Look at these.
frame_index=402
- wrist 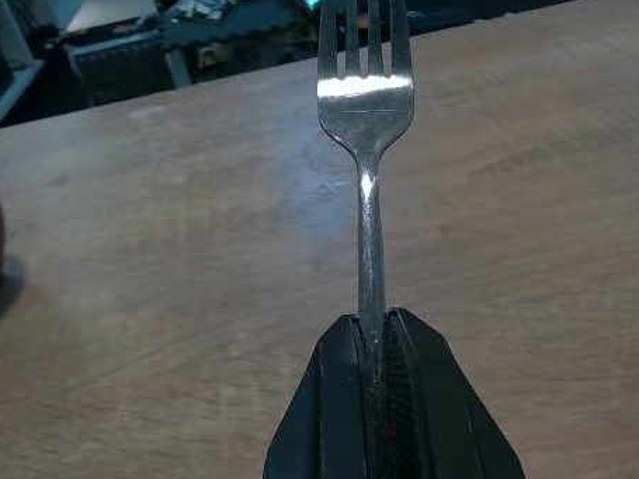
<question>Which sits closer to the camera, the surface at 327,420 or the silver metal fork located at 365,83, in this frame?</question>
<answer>the surface at 327,420</answer>
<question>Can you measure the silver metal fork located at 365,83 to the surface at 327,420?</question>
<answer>3.7 in</answer>
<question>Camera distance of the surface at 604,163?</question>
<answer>11.7 in</answer>
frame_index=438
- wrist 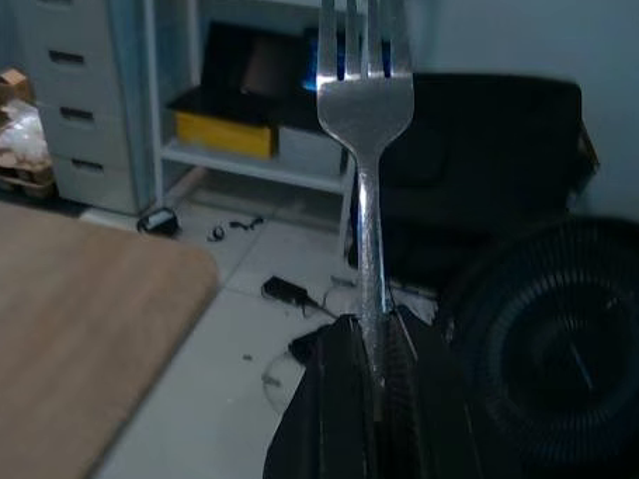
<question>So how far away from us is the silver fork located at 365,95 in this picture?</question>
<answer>5.3 in</answer>
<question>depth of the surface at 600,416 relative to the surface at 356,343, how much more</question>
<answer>22.2 in</answer>
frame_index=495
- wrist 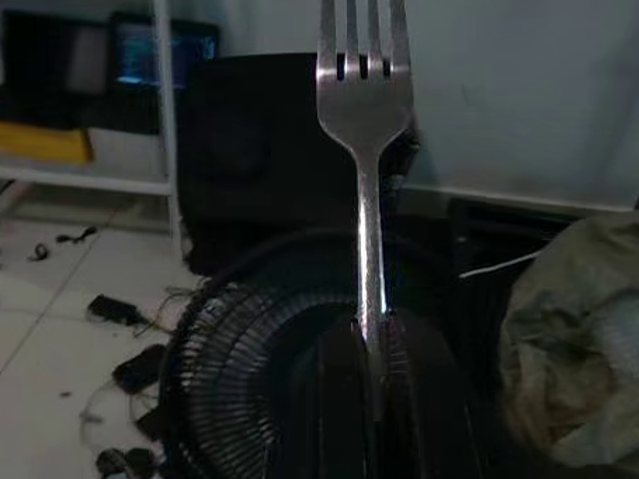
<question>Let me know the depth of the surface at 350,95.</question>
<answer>5.1 in</answer>
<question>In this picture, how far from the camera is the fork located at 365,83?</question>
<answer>5.1 in</answer>
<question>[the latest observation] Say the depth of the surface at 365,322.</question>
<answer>3.8 in</answer>
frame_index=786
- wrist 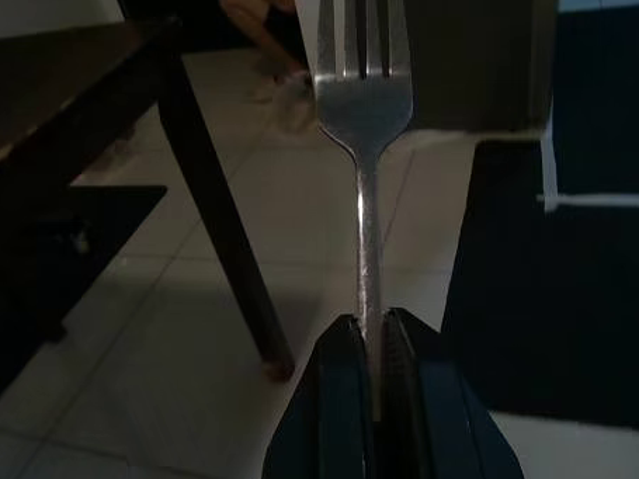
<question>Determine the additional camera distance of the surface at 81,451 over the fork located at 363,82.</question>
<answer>34.4 in</answer>
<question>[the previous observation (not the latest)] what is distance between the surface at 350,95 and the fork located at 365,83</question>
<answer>0.2 in</answer>
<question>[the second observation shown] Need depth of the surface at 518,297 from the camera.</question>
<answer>25.0 in</answer>
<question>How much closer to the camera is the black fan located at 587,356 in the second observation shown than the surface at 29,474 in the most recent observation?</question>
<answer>13.8 in</answer>
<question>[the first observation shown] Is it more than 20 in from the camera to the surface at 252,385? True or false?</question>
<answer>false</answer>
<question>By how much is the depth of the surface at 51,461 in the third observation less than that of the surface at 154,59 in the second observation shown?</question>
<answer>16.9 in</answer>
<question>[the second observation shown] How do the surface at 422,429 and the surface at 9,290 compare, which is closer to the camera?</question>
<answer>the surface at 422,429</answer>
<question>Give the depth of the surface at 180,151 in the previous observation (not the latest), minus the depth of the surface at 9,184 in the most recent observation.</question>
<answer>28.2 in</answer>
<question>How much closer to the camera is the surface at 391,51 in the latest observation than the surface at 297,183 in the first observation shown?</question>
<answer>8.0 in</answer>
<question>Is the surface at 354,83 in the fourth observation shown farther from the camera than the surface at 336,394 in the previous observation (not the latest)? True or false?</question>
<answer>true</answer>
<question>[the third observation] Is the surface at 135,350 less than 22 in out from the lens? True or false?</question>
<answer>false</answer>
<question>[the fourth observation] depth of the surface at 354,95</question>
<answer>5.1 in</answer>
